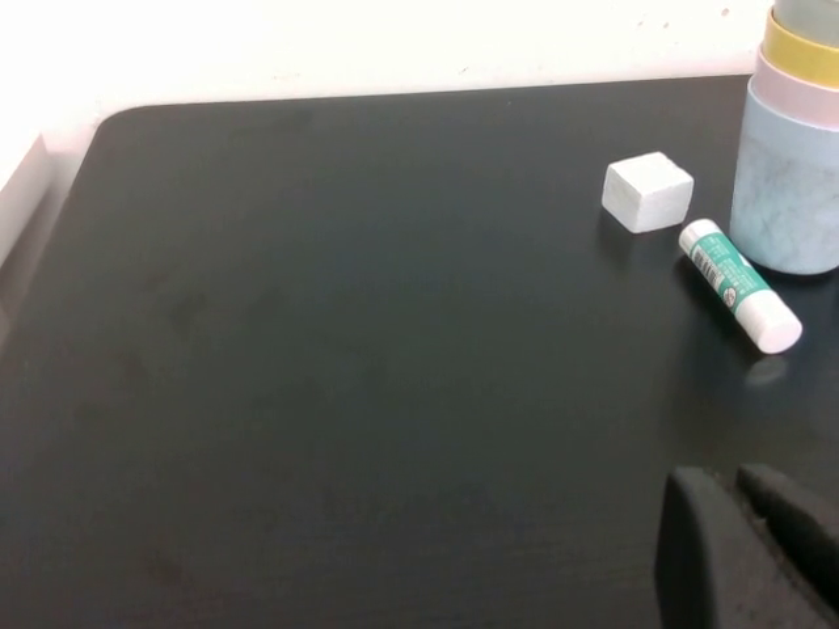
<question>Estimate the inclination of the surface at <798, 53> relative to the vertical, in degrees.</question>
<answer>9</answer>
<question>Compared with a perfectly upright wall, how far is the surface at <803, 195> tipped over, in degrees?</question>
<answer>7</answer>
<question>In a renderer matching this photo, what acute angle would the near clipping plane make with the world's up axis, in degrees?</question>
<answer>39</answer>
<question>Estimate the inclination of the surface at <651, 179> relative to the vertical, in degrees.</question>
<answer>86</answer>
